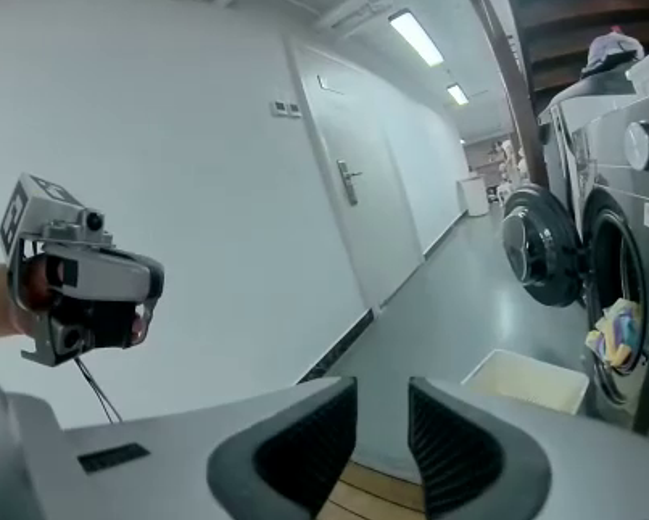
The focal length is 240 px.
Can you tell how far the spot at (300, 282) is from the camera? Roughly is fine. 1.3 m
Which of the spot at (419, 327) and the spot at (498, 324) is at the greater distance from the camera? the spot at (419, 327)
Give the depth of the spot at (169, 261) relative to the camera. Roughly is fine. 0.9 m
From the camera's point of view, is the spot at (316, 111) or the spot at (451, 377) farther away? the spot at (316, 111)
At what distance from the camera does the spot at (326, 210) appear? Roughly is fine. 1.5 m
distance the spot at (451, 377) and the spot at (169, 261)
Roughly is fine. 1.2 m
